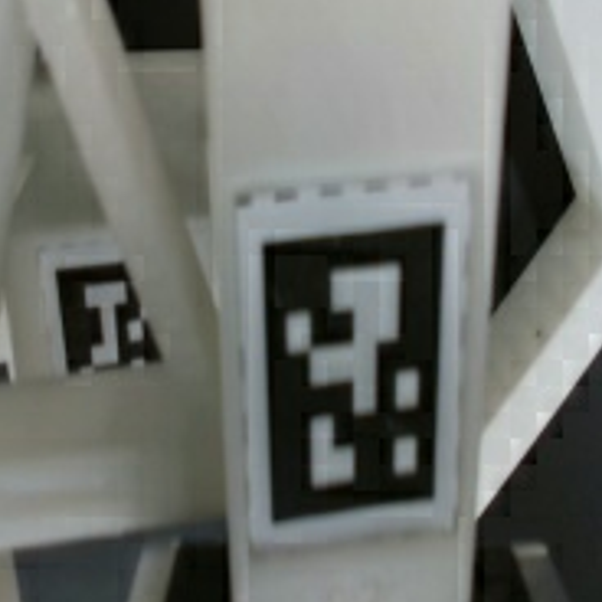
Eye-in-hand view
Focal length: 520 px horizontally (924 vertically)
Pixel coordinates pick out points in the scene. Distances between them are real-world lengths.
Please compute the straight-line distance between point (538, 518) and point (292, 426). Use a full sentence.
=> The distance separating point (538, 518) and point (292, 426) is roughly 10.1in.
I need to know: is point (292, 426) nearer the camera than point (570, 322) is? (yes/no)
=> yes
quick q: point (574, 345) farther from cam than point (276, 374)? (yes/no)
=> yes
